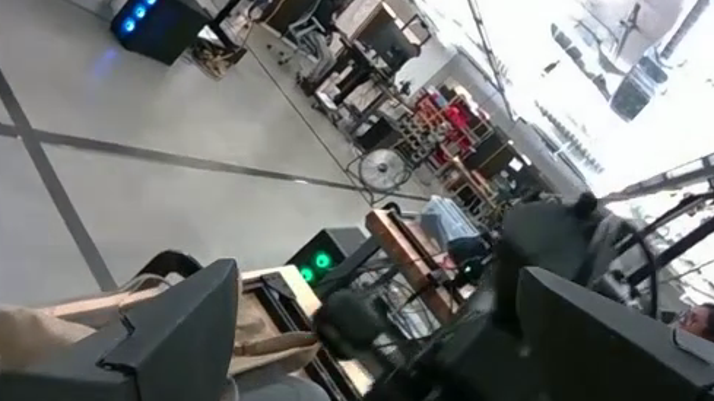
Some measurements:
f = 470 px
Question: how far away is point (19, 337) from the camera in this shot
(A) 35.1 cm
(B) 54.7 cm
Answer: (A) 35.1 cm

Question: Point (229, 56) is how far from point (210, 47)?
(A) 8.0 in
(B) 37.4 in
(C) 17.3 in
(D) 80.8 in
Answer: (A) 8.0 in

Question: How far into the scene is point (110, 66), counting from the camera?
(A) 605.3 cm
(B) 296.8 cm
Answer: (B) 296.8 cm

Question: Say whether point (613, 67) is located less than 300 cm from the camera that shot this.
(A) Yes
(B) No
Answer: (B) No

